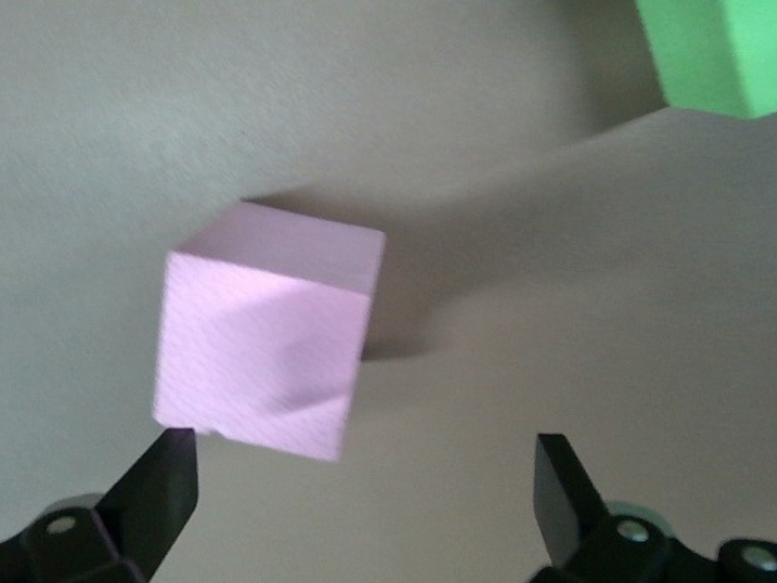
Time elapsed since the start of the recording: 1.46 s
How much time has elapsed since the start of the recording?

The elapsed time is 1.46 seconds.

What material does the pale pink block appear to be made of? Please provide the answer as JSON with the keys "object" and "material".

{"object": "pale pink block", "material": "foam"}

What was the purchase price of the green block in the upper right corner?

The photo cannot show this.

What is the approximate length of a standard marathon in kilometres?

A standard marathon is approximately 42.2 kilometres long.

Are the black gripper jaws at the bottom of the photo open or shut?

They are open.

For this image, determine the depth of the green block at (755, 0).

5.6 in

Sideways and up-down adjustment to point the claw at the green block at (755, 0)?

3.9 in right and 4.9 in up

